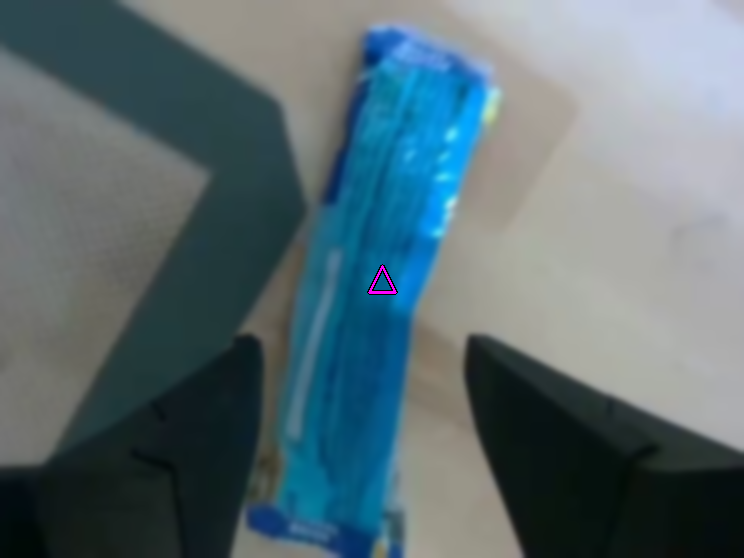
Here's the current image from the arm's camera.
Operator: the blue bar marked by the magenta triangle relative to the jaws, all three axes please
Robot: 1 millimetre to the right, 17 millimetres up, 5 millimetres forward.
